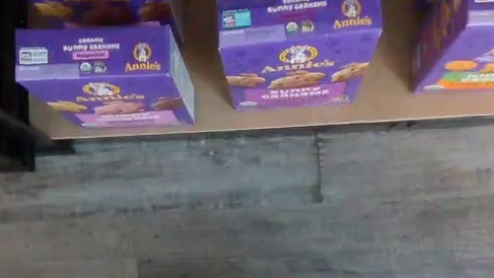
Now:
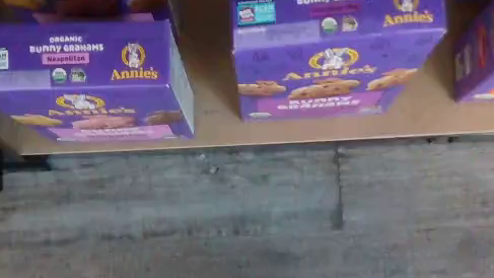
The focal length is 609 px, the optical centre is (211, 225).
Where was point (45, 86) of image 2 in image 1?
[75, 76]
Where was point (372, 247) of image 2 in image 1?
[346, 217]
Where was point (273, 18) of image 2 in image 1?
[249, 23]
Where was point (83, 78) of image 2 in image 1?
[104, 70]
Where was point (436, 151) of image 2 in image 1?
[401, 136]
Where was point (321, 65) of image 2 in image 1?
[289, 59]
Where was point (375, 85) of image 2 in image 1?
[338, 77]
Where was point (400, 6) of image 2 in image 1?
[346, 13]
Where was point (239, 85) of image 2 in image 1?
[228, 77]
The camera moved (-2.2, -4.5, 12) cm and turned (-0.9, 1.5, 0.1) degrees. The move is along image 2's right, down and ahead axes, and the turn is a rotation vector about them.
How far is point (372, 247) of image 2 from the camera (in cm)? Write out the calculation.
Same point in image 1: (346, 217)
Lens distortion: small
Without the rotation = (346, 217) rotated by (0.9, -1.5, -0.1) degrees = (329, 207)
Disparity in x = 329 - 372 = -43 px
Pixels from centre = 329 - 211 = 118 px
Depth = (focal length · move right - pixels from centre · move ahead) / disparity = (609 · (-2.2) - 118 · 12) / (-43) = (-1339.8 - 1416) / (-43) = -2755.8 / (-43) = 64.1 cm
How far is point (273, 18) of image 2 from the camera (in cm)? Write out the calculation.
Same point in image 1: (249, 23)
Lens distortion: small
Without the rotation = (249, 23) rotated by (0.9, -1.5, -0.1) degrees = (233, 13)
Disparity in x = 233 - 273 = -40 px
Pixels from centre = 233 - 211 = 22 px
Depth = (focal length · move right - pixels from centre · move ahead) / disparity = (609 · (-2.2) - 22 · 12) / (-40) = (-1339.8 - 264) / (-40) = -1603.8 / (-40) = 40.1 cm
